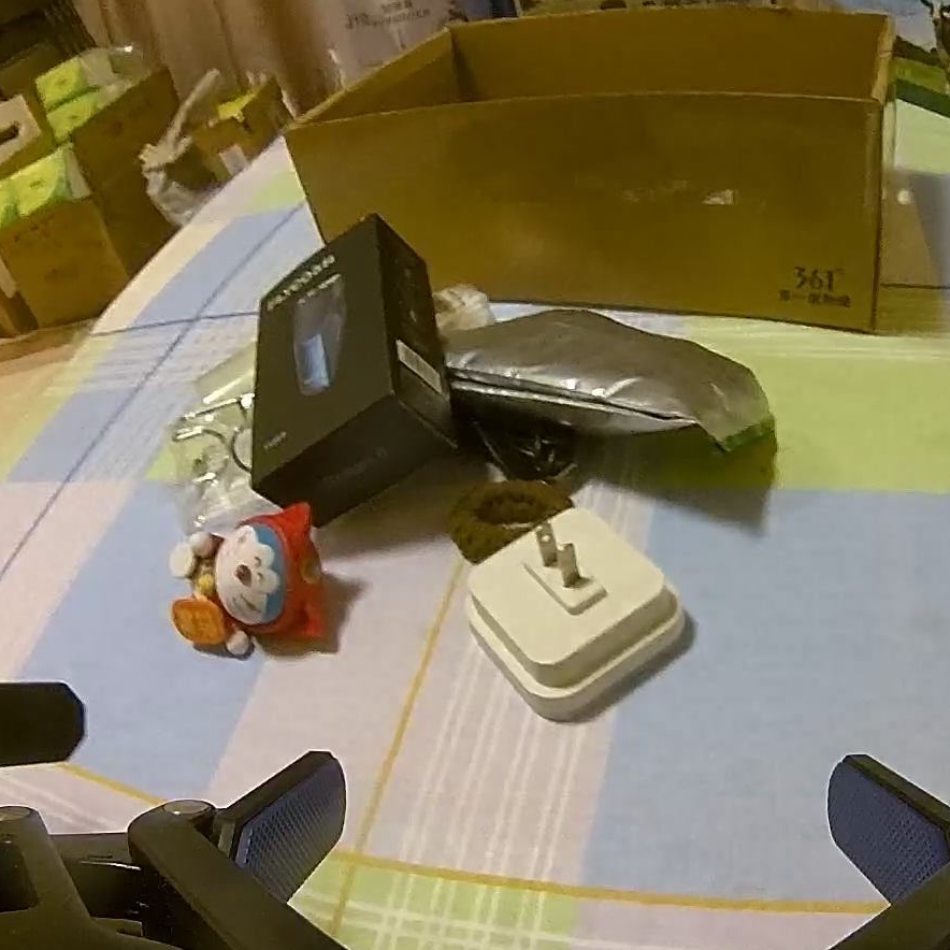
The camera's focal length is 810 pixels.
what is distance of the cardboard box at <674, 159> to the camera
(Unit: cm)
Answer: It's 35 cm away.
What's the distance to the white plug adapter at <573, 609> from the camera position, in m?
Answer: The depth is 0.26 m.
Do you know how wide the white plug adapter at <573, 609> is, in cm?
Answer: That'd be about 6 cm.
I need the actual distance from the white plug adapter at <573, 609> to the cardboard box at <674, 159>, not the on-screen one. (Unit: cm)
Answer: It's about 23 cm.
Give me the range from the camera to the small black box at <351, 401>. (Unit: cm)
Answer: Roughly 30 cm.
